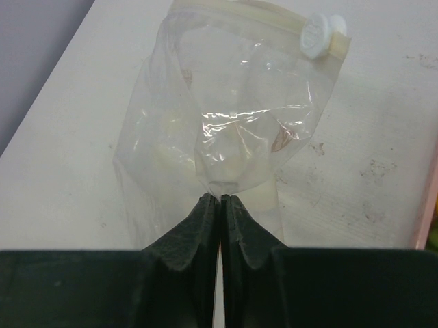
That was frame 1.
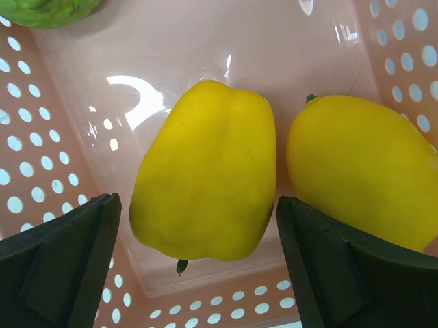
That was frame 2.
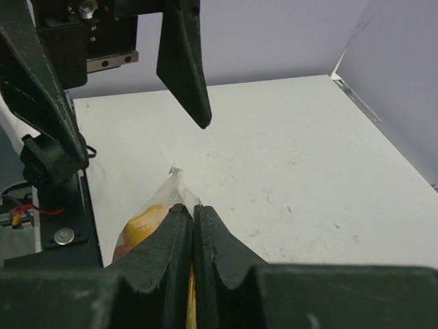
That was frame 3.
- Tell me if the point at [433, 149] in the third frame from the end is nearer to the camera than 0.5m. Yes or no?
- Yes.
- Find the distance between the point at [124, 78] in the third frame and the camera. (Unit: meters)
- Around 0.783m.
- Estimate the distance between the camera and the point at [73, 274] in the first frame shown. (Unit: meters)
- Roughly 0.032m from the viewpoint.
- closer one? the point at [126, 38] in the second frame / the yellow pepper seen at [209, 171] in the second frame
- It's the yellow pepper seen at [209, 171] in the second frame.
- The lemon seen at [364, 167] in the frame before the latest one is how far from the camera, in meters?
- It's 0.123m away.
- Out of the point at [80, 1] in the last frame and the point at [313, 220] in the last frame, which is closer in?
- The point at [80, 1] in the last frame, it seems.
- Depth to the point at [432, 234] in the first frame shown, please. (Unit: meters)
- The point at [432, 234] in the first frame shown sits about 0.260m away.
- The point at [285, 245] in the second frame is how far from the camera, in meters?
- 0.139m or so.
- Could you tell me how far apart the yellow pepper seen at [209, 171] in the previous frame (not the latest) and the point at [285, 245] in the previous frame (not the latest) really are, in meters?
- Straight line: 0.050m.
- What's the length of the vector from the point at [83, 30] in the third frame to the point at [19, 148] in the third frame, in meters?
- They're about 0.320m apart.
